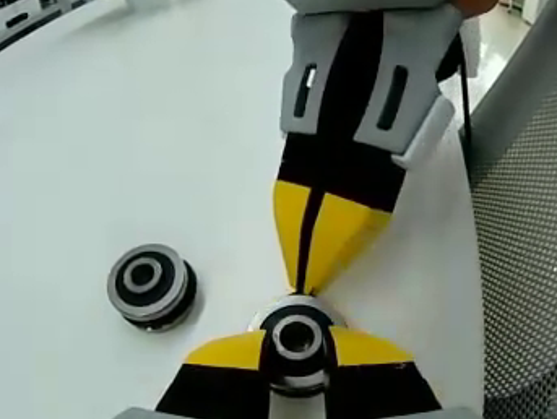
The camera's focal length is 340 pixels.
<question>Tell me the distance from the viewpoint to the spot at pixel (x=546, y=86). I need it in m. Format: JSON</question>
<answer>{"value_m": 0.173}</answer>
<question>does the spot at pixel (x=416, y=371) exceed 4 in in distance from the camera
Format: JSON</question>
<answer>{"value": false}</answer>
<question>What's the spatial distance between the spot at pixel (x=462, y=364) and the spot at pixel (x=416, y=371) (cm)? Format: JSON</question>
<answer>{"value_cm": 6.8}</answer>
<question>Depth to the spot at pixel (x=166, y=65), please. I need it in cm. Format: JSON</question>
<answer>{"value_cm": 37.8}</answer>
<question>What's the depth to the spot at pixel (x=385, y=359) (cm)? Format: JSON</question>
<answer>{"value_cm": 9.0}</answer>
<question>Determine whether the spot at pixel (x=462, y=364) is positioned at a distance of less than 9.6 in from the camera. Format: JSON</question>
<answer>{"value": true}</answer>
